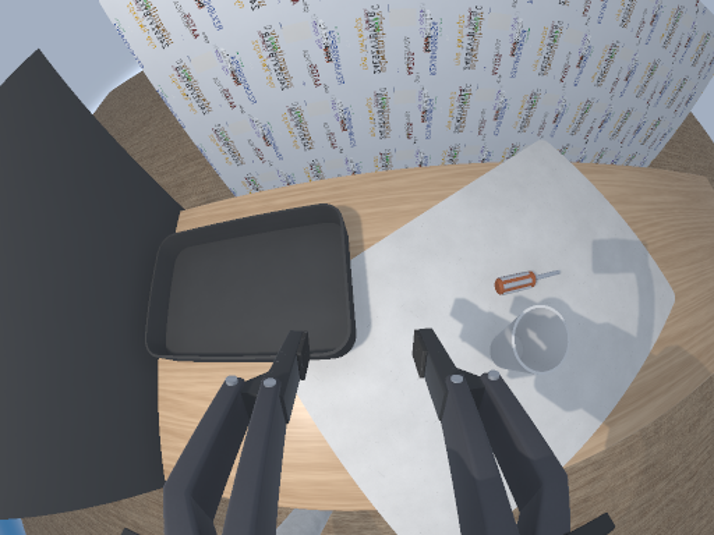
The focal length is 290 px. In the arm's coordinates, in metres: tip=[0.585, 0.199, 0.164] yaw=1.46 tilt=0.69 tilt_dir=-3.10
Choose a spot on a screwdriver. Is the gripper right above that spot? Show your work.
Screwdriver: at (519, 282)
Spot straight below the gripper: (380, 364)
Offset right in the picture ~ 0.189 m
Offset up in the picture ~ 0.086 m
Picture right, in the arm's axes = (cos(yaw), sin(yaw)) = (cos(1.46), sin(1.46)) = (0.111, 0.994)
Picture up, in the arm's axes = (-sin(yaw), cos(yaw)) = (-0.994, 0.111)
Move = offset right * picture right + offset up * picture up = 0.189 * (0.111, 0.994) + 0.086 * (-0.994, 0.111) = (-0.065, 0.197) m
Goal = tip + move = (0.585, 0.199) + (-0.065, 0.197) = (0.520, 0.396) m
Distance to move = sqrt((-0.065)**2 + 0.197**2) = 0.207 m
Lined up (within 0.02 m)? 0.207 >= 0.02, so no
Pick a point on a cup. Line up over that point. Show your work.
Cup: at (533, 342)
Spot straight below the gripper: (380, 364)
Offset right in the picture ~ 0.190 m
Offset up in the picture ~ 0.006 m
Picture right, in the arm's axes = (cos(yaw), sin(yaw)) = (cos(1.46), sin(1.46)) = (0.111, 0.994)
Picture up, in the arm's axes = (-sin(yaw), cos(yaw)) = (-0.994, 0.111)
Move = offset right * picture right + offset up * picture up = 0.190 * (0.111, 0.994) + 0.006 * (-0.994, 0.111) = (0.015, 0.190) m
Goal = tip + move = (0.585, 0.199) + (0.015, 0.190) = (0.600, 0.389) m
Distance to move = sqrt(0.015**2 + 0.190**2) = 0.191 m
Lined up already (within 0.02 m)? 0.191 >= 0.02, so no
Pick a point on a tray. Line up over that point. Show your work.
Tray: at (253, 289)
Spot straight below the gripper: (380, 364)
Offset right in the picture ~ -0.181 m
Offset up in the picture ~ 0.107 m
Picture right, in the arm's axes = (cos(yaw), sin(yaw)) = (cos(1.46), sin(1.46)) = (0.111, 0.994)
Picture up, in the arm's axes = (-sin(yaw), cos(yaw)) = (-0.994, 0.111)
Move = offset right * picture right + offset up * picture up = -0.181 * (0.111, 0.994) + 0.107 * (-0.994, 0.111) = (-0.126, -0.168) m
Goal = tip + move = (0.585, 0.199) + (-0.126, -0.168) = (0.459, 0.031) m
Distance to move = sqrt((-0.126)**2 + (-0.168)**2) = 0.210 m
Lined up already (within 0.02 m)? 0.210 >= 0.02, so no
